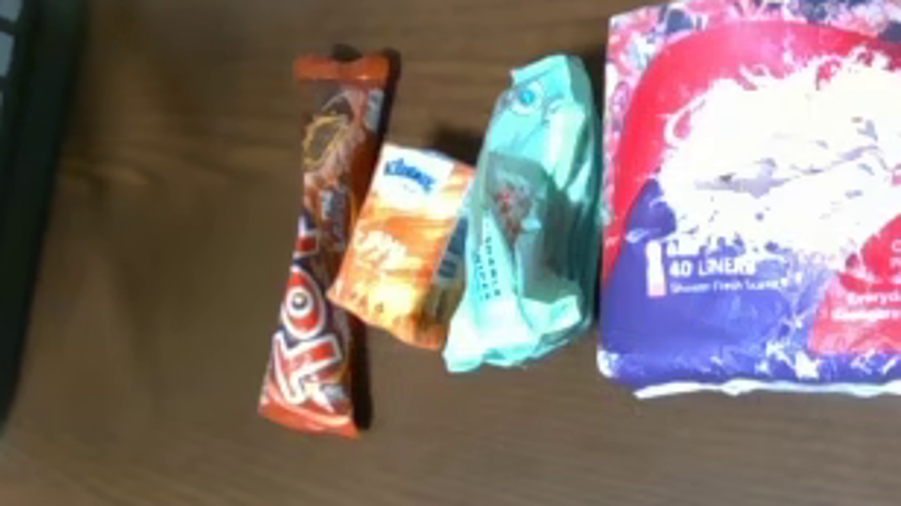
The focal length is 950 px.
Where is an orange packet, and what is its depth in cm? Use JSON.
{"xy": [305, 402], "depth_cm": 40.8}
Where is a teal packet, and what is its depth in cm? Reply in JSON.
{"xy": [533, 203], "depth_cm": 33.9}
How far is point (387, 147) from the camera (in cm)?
39.5
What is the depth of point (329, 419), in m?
0.406
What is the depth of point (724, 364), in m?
0.268
